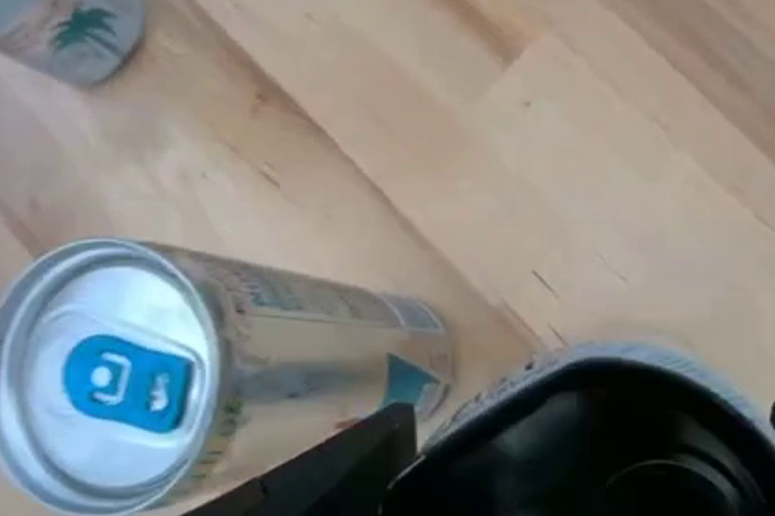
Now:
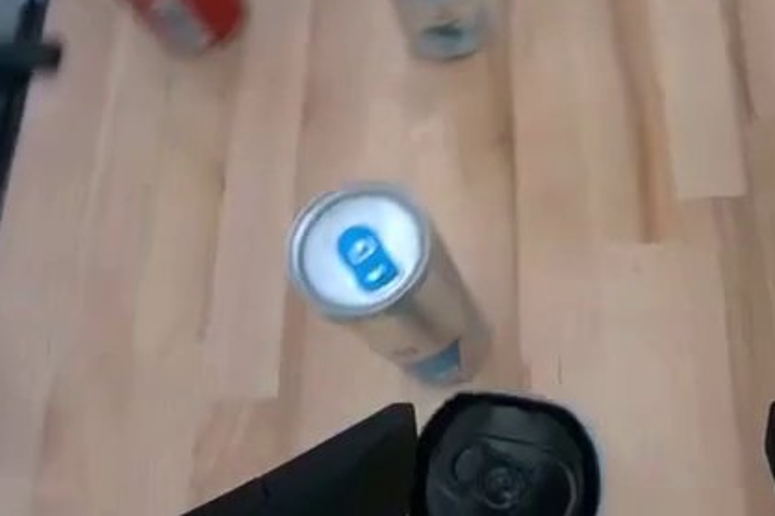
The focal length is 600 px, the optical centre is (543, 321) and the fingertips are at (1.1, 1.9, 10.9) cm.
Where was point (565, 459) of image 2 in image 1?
[668, 448]
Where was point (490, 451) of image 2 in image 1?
out of view
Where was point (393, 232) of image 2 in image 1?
[138, 310]
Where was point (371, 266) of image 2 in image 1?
[145, 388]
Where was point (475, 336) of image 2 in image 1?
[419, 330]
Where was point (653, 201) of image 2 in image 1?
[480, 13]
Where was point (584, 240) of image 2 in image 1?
[444, 119]
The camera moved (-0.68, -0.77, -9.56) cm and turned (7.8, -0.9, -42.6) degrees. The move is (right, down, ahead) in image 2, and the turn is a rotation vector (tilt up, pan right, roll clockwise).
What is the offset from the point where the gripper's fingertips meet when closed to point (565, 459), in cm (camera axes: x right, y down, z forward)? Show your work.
In image 1: (668, 448)
Lens distortion: small
Without the rotation = (668, 448) rotated by (-7.8, 0.9, 42.6) degrees = (528, 588)
Disparity in y = 588 - 459 = 129 px
Pixels from centre = 588 - 321 = 267 px
Depth = (focal length · move down - pixels from centre · move ahead) / disparity = (600 · (-0.77) - 267 · (-9.56)) / 129 = (-462 - (-2552.52)) / 129 = 2090.52 / 129 = 16.2 cm
Right of the camera = (x - centre x) · depth / focal length = (565 - 543) · 16.2 / 600 = 0.6 cm
Down from the camera = (y - centre y) · depth / focal length = (459 - 321) · 16.2 / 600 = 3.7 cm
From the fingertips = (right, down, depth) - fingertips = (0.6, 3.7, 16.2) - (1.1, 1.9, 10.9) = (-0.5, 1.8, 5.3) cm
Between the fingers? no
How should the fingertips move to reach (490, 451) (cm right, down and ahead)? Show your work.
In image 1: out of view, so can't triangulate
Depth by eye ≈ 16.6 cm
Right of the camera = (x - centre x) · depth / focal length = (490 - 543) · 16.6 / 600 = -1.5 cm
Down from the camera = (y - centre y) · depth / focal length = (451 - 321) · 16.6 / 600 = 3.6 cm
From the fingertips = (right, down, depth) - fingertips = (-1.5, 3.6, 16.6) - (1.1, 1.9, 10.9) = (-2.6, 1.7, 5.7) cm
Between the fingers? no
